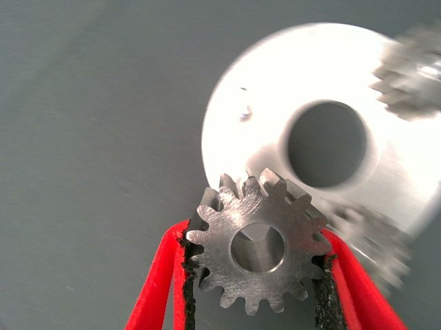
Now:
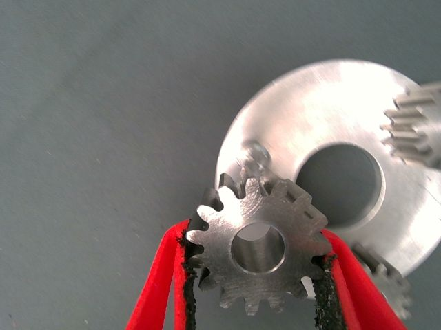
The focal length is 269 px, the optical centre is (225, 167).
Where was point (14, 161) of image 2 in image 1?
[25, 113]
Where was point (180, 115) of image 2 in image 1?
[179, 73]
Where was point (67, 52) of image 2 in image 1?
[83, 17]
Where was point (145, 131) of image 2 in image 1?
[146, 87]
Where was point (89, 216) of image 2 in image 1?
[89, 168]
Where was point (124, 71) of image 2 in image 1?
[132, 34]
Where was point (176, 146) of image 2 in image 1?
[175, 102]
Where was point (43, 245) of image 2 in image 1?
[42, 196]
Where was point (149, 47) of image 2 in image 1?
[155, 14]
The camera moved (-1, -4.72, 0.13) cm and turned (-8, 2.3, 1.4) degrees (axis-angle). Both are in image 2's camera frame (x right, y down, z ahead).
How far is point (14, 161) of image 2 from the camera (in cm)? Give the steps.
In image 1: (25, 113)
Lens distortion: small
Corrected for the turn = (25, 113) rotated by (8, -2.3, -1.4) degrees = (-2, 76)
Parallax in y = 76 - 161 = -85 px
Pixels from centre = 76 - 167 = -91 px
Depth = (focal length * move down - pixels from centre * move ahead) / parallax = (269 * (-4.72) - (-91) * 0.13) / (-85) = (-1269.68 - (-11.83)) / (-85) = -1257.85 / (-85) = 14.8 cm
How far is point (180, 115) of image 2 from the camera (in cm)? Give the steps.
In image 1: (179, 73)
Lens distortion: small
Corrected for the turn = (179, 73) rotated by (8, -2.3, -1.4) degrees = (162, 29)
Parallax in y = 29 - 115 = -86 px
Pixels from centre = 29 - 167 = -138 px
Depth = (focal length * move down - pixels from centre * move ahead) / parallax = (269 * (-4.72) - (-138) * 0.13) / (-86) = (-1269.68 - (-17.94)) / (-86) = -1251.74 / (-86) = 14.6 cm
